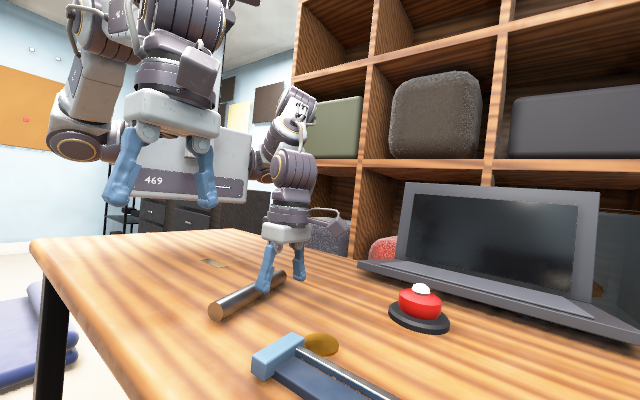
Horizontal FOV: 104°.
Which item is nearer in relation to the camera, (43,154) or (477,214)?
(477,214)

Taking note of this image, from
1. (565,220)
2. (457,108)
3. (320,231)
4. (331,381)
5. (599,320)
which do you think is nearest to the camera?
(331,381)

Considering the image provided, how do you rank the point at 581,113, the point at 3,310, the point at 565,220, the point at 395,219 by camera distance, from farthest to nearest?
the point at 3,310 → the point at 395,219 → the point at 581,113 → the point at 565,220

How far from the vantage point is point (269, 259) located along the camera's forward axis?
14.88 inches

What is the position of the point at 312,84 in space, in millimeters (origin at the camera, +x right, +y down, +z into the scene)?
(-34, -526, 1155)

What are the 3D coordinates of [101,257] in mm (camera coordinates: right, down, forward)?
(-470, 124, 546)

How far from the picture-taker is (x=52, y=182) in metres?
2.945

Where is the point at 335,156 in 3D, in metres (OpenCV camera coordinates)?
(0.065, -0.184, 1.071)

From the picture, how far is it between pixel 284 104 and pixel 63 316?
30.42 inches

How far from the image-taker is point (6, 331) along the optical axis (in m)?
1.337

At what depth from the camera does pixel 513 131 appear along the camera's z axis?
725mm

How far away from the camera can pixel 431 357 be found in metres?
0.305

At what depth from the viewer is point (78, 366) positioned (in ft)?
4.108

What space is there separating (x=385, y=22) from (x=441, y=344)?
3.594 feet

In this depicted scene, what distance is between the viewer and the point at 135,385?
234 mm

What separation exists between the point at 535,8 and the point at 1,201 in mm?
4557

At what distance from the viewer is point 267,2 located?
222.7 cm

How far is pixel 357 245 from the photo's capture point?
0.965 m

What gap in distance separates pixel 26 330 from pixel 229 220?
1.213m

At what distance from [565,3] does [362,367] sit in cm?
140.1

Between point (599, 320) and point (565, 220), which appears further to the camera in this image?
point (565, 220)

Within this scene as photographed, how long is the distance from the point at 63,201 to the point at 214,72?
413.8 cm
